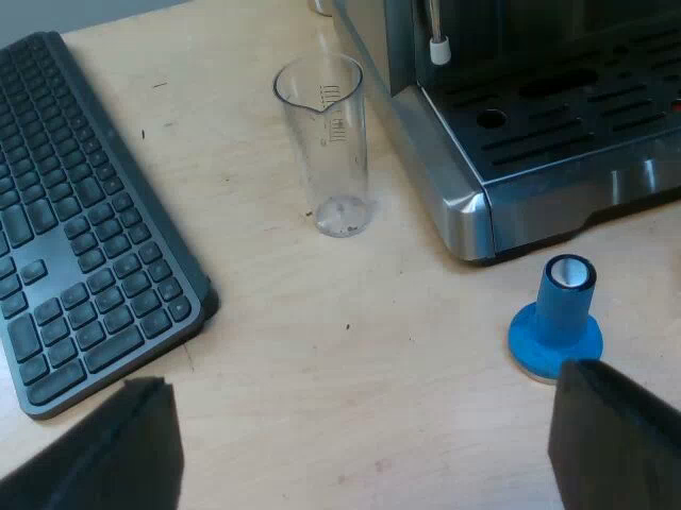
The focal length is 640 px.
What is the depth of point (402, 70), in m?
0.45
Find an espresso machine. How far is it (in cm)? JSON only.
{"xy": [553, 138], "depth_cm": 40.2}
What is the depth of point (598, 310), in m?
0.39
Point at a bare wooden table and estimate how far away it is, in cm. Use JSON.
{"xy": [318, 361], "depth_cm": 38.6}
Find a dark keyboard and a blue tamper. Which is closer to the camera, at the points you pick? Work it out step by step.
Dark keyboard: pixel (86, 211), depth ≈ 47.3 cm
Blue tamper: pixel (555, 319), depth ≈ 33.3 cm
Compare the depths: 33.3 < 47.3
Closer: blue tamper
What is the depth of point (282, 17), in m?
0.65
